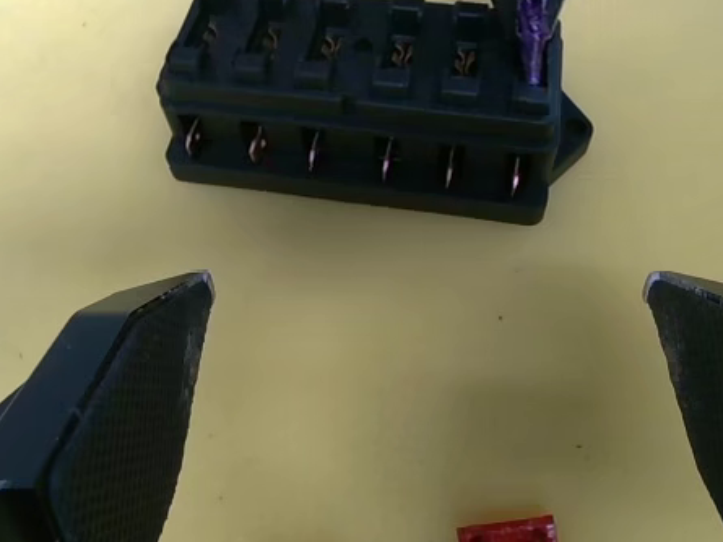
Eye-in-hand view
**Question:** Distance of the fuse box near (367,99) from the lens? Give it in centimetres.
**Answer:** 13.3 cm

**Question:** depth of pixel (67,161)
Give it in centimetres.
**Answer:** 16.3 cm

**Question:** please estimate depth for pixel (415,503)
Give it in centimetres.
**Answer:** 12.3 cm

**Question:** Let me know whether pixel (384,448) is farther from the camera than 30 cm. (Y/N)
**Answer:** N

